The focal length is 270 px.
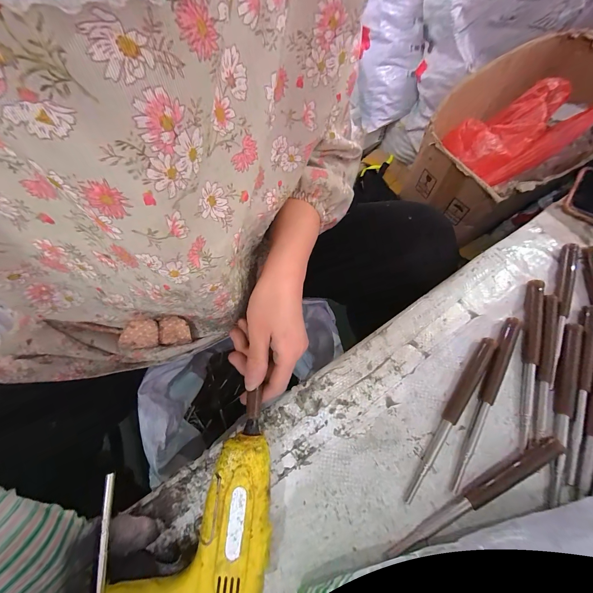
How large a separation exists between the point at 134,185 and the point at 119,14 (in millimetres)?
55

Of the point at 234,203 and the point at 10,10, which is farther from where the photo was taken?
the point at 234,203

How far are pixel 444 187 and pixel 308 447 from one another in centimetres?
58.5

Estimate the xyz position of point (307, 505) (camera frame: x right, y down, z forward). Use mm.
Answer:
(10, 182, 236)

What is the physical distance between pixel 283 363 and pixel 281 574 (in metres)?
0.165

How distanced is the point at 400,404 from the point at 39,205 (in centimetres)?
31.4

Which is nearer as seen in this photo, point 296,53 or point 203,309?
point 296,53

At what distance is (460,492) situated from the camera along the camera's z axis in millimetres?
240

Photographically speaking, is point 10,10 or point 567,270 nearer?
point 10,10

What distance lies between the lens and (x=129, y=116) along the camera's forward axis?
0.343 feet

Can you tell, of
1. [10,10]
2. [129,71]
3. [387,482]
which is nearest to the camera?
[10,10]

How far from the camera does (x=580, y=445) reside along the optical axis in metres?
0.248

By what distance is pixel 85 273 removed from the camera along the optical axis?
0.198 metres

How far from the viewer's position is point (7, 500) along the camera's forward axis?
0.160 m

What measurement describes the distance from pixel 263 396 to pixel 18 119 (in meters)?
0.224

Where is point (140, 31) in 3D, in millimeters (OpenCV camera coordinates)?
(-53, -91, 93)

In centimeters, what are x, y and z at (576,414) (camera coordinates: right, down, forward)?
(26.6, 11.2, 25.7)

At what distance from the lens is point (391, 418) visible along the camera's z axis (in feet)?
0.863

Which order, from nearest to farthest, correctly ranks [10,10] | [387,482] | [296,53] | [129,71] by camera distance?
[10,10]
[129,71]
[296,53]
[387,482]

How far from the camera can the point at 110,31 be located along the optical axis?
89 millimetres

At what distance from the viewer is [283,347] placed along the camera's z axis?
0.232 m

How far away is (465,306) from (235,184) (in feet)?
0.908

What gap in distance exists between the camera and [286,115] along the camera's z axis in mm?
198
